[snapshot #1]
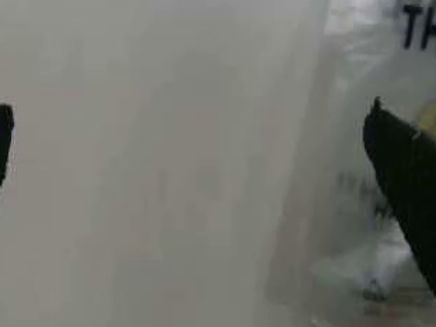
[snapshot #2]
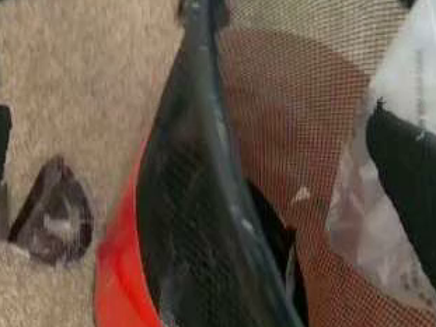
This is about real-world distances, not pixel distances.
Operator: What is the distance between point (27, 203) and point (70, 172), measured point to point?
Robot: Roughly 4.1 cm.
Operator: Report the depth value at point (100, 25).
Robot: Roughly 42.7 cm.
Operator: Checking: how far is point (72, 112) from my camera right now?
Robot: Roughly 38.9 cm.
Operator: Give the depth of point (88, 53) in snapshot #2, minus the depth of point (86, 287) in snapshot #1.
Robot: -13.0 cm.
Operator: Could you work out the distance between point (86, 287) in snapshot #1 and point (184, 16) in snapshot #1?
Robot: Roughly 27.1 cm.
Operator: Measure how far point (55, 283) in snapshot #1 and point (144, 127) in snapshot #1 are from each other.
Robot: Roughly 18.9 cm.
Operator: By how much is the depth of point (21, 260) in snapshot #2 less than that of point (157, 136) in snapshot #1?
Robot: 15.7 cm.
